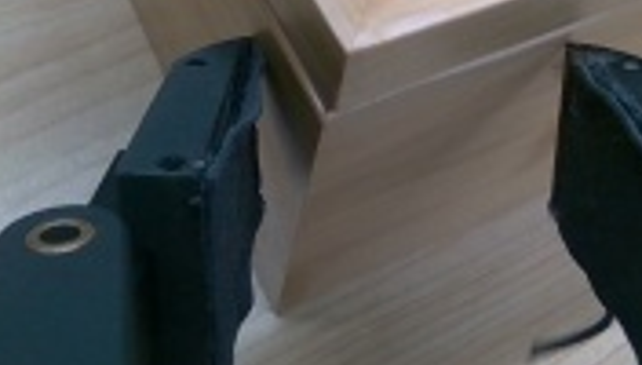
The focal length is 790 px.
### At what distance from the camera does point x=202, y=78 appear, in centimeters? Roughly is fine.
about 9 cm

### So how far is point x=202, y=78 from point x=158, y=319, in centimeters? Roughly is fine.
about 3 cm

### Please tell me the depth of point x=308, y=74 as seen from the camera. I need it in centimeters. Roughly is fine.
about 9 cm

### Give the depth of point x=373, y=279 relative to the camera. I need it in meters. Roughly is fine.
about 0.16 m

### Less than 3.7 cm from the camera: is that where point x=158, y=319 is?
no

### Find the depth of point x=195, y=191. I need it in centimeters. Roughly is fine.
about 7 cm

